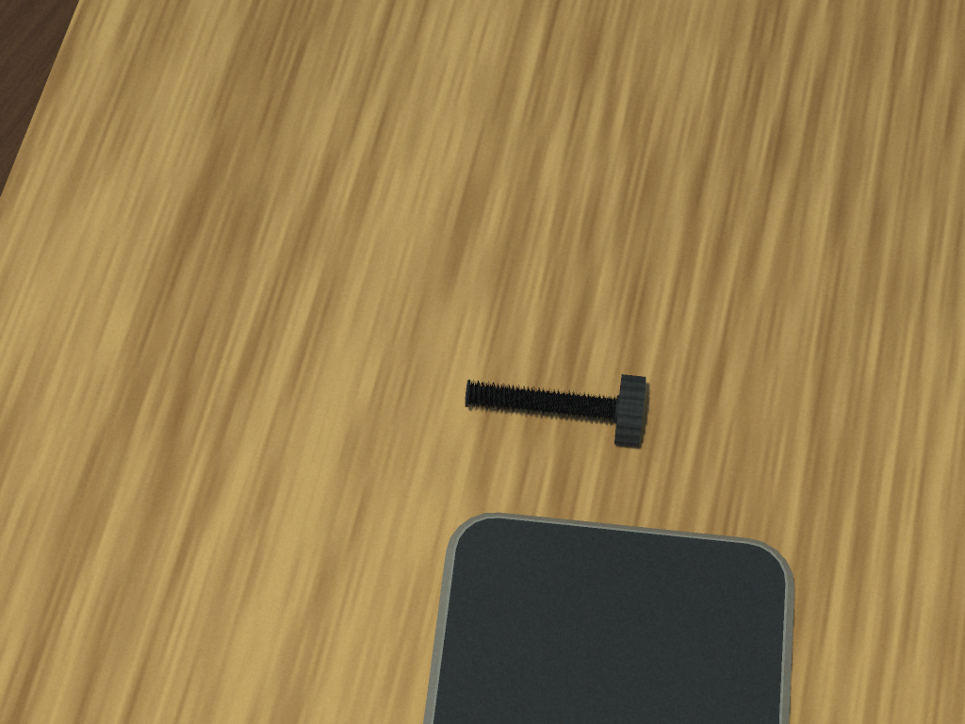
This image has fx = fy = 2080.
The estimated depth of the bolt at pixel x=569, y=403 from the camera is 0.422m.
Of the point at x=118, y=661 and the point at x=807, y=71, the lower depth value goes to the point at x=118, y=661.
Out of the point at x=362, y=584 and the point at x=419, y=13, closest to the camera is the point at x=362, y=584.
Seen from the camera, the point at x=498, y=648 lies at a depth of 0.397m.
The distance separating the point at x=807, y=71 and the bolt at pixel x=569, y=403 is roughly 0.107m.
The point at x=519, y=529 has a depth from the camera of 0.410m.
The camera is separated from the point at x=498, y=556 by 0.407m.
